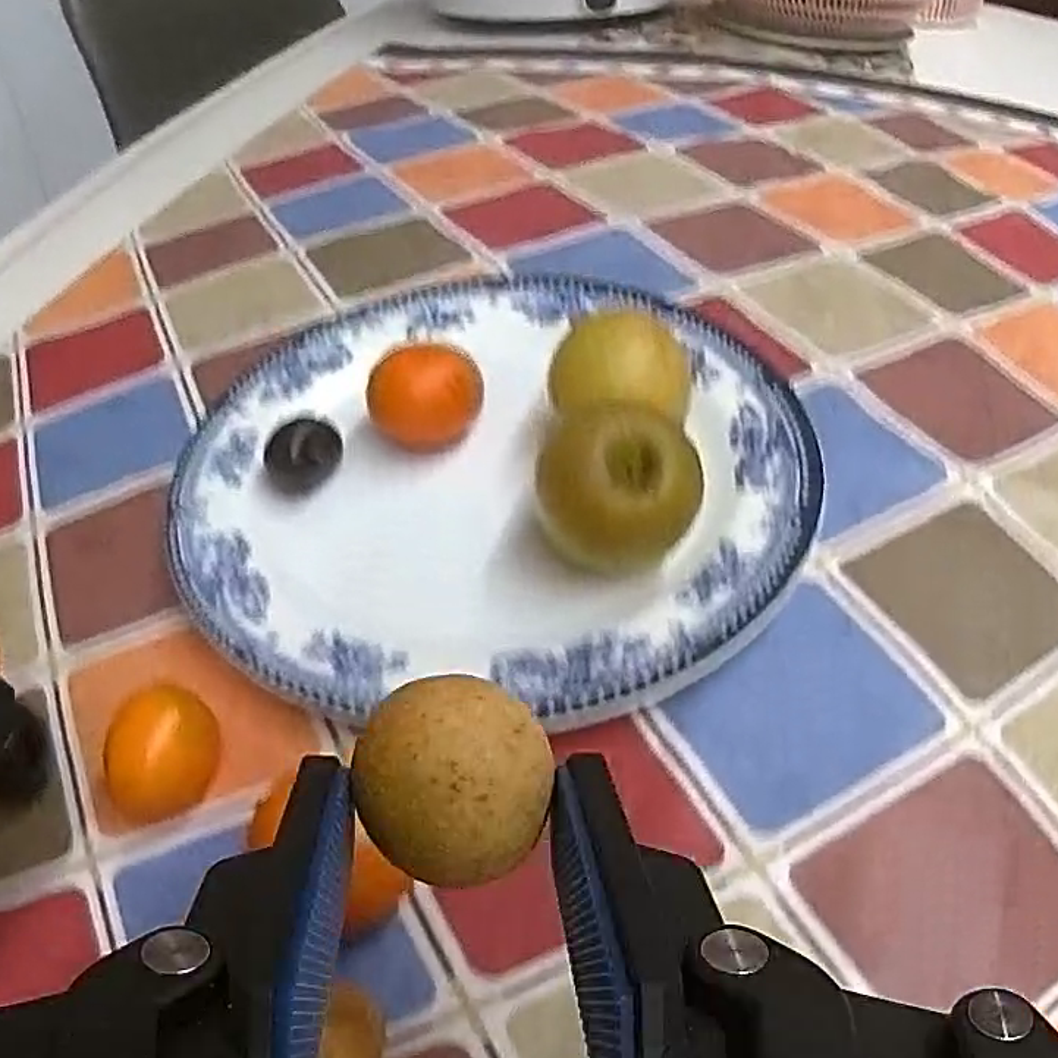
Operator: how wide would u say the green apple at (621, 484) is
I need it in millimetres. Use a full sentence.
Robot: A gripper closing on the green apple at (621, 484) needs an opening of about 46 mm.
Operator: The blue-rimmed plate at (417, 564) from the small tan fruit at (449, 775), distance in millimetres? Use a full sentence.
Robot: The estimated distance from the small tan fruit at (449, 775) to the blue-rimmed plate at (417, 564) is 165 mm.
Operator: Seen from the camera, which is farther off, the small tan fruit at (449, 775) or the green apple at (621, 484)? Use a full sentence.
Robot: Of the small tan fruit at (449, 775) and the green apple at (621, 484), the one with the larger depth is the green apple.
